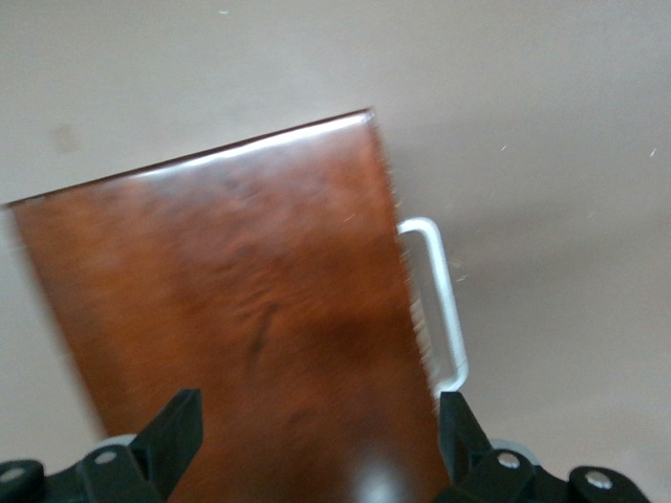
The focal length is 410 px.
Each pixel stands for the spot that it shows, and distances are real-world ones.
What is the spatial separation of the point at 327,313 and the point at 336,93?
0.284 m

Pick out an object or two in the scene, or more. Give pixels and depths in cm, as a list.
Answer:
- box (242, 315): 29.7 cm
- handle (441, 304): 51.8 cm

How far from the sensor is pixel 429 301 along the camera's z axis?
0.518 m

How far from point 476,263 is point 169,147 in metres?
0.397

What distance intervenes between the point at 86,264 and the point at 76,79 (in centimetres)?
28.9

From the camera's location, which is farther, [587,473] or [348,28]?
[348,28]

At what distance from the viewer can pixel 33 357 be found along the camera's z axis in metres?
0.514

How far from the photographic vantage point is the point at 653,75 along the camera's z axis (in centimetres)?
47.4

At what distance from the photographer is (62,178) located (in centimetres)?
47.2

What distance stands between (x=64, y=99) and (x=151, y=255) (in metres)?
0.303

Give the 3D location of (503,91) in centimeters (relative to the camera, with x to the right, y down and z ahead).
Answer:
(19.3, -19.2, 47.2)

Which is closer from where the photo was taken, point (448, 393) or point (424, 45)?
point (448, 393)

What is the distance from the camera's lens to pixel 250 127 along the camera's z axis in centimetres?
47.0

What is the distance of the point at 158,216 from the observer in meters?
0.279

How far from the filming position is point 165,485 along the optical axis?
122 mm

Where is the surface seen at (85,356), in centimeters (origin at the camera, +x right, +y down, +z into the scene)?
(-18.7, 7.4, 29.7)

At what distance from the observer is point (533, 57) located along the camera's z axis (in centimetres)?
46.6

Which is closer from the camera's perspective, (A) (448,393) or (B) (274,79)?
(A) (448,393)
